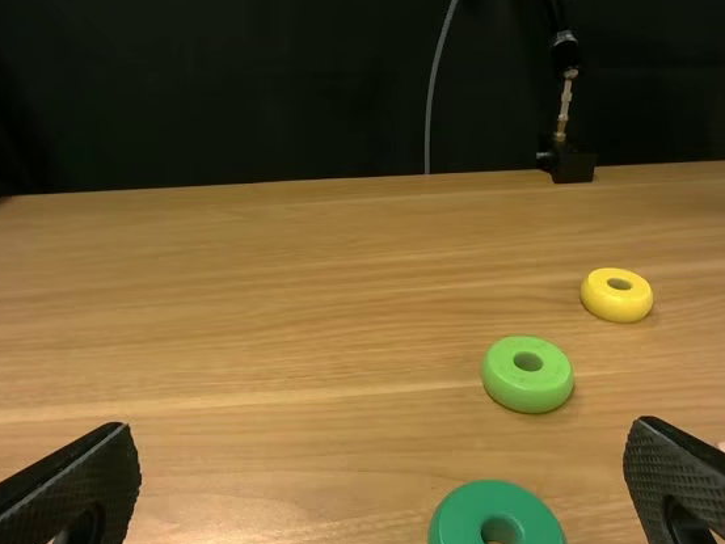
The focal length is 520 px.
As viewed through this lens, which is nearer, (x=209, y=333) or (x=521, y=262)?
(x=209, y=333)

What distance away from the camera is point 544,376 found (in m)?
0.288

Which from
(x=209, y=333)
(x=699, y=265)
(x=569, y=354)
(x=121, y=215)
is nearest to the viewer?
(x=569, y=354)

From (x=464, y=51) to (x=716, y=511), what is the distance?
646mm

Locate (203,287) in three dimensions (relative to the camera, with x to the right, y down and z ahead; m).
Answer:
(-0.127, 0.013, 0.415)

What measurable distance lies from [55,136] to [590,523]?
705 millimetres

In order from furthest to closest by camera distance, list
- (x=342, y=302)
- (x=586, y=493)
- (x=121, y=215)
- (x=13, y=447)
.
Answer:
(x=121, y=215), (x=342, y=302), (x=13, y=447), (x=586, y=493)

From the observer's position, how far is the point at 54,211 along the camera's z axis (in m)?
0.558

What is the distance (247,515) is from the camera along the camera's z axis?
0.797 feet

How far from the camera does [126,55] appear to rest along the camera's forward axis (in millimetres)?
605

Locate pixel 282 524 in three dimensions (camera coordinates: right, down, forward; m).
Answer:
(-0.037, 0.117, 0.238)

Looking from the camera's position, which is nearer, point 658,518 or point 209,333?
point 658,518

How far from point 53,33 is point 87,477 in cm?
68.1

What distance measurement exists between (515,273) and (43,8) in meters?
0.592

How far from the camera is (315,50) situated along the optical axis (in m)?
0.616

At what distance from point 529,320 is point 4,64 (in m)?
0.653

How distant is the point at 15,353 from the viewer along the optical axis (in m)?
0.353

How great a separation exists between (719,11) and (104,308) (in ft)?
2.509

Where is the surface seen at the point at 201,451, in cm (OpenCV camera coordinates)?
(-8.6, 9.6, 27.7)

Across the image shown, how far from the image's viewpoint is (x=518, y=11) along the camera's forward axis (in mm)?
606

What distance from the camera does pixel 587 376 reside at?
0.313 metres

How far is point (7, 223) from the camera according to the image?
53.5 cm
